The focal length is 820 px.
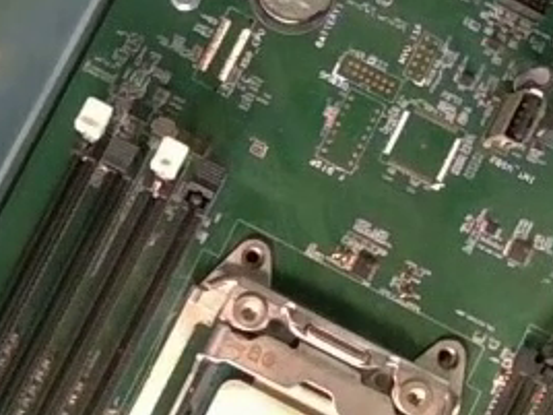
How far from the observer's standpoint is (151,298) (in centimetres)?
20.3

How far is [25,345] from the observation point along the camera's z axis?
201 mm

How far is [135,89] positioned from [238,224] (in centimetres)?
4.4

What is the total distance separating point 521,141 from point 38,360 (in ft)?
0.430

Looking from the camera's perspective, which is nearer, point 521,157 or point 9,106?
point 9,106

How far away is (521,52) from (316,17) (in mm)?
55

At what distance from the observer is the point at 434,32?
215 mm

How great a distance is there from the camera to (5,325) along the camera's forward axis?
0.661 ft

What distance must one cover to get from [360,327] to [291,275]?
22 mm

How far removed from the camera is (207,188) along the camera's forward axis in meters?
0.193

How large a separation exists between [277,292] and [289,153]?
3.6 centimetres

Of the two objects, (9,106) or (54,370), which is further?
(54,370)

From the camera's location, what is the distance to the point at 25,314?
20.5cm

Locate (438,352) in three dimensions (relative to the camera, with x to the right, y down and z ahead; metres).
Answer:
(0.041, 0.037, 0.211)

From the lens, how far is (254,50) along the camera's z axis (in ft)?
0.695

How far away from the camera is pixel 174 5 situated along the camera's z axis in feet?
0.692

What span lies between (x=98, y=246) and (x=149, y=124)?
0.034 metres

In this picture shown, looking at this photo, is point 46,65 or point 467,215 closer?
point 46,65

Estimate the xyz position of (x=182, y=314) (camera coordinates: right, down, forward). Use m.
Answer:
(-0.024, 0.027, 0.207)

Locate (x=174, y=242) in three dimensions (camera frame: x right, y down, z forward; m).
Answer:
(-0.026, 0.009, 0.205)

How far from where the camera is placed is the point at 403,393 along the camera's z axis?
0.670ft
